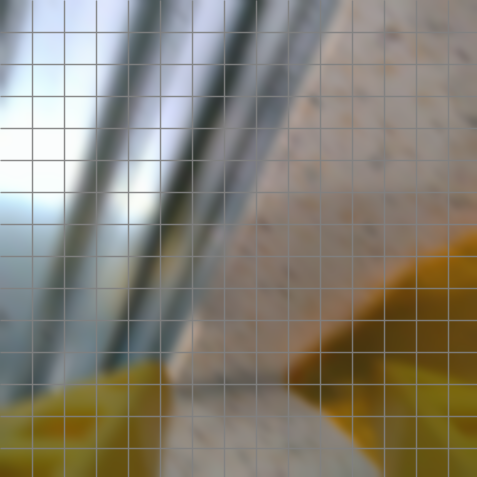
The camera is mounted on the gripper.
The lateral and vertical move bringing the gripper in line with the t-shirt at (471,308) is 0.054m to the right and 0.005m up.
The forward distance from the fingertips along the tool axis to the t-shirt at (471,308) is 0.021m.
